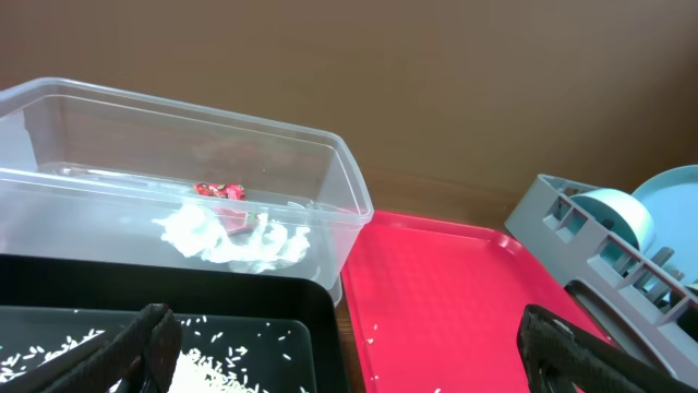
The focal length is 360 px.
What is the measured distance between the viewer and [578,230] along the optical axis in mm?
474

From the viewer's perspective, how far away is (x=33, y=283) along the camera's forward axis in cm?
24.4

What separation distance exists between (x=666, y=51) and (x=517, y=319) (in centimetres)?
62.3

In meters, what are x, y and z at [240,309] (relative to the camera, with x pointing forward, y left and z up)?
(0.291, 0.090, -0.092)

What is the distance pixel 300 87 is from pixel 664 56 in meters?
0.676

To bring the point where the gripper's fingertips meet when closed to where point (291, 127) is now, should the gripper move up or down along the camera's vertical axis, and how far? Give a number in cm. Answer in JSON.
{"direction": "up", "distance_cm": 11.7}

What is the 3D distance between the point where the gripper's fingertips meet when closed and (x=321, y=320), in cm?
20.8

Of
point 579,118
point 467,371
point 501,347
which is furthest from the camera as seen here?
point 579,118

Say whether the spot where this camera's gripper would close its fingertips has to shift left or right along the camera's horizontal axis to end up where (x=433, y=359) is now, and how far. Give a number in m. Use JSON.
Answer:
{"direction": "right", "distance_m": 0.075}

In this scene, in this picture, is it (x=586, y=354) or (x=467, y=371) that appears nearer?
(x=586, y=354)

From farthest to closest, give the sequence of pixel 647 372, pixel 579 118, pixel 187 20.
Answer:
1. pixel 579 118
2. pixel 187 20
3. pixel 647 372

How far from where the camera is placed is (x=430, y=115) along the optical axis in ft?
2.043

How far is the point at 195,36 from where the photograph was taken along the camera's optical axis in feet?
1.611

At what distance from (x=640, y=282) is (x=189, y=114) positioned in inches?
21.37

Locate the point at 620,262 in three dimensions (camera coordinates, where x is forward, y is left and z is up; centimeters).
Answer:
(42.1, -32.5, -7.8)

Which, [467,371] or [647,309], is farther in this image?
[647,309]

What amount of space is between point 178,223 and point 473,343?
289mm

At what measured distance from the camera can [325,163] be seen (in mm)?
442

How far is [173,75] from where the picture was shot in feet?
1.680

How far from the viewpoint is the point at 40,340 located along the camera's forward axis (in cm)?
23.3

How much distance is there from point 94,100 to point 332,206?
27.1cm

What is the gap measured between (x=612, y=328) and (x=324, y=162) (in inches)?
15.35

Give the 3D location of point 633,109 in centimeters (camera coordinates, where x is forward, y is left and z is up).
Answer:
(70.3, -56.8, 17.7)

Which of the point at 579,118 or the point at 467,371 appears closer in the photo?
the point at 467,371

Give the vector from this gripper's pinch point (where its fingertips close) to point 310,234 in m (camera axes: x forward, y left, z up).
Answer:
(0.191, 0.031, 0.004)

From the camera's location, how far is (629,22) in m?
0.604

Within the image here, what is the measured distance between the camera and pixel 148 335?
0.269ft
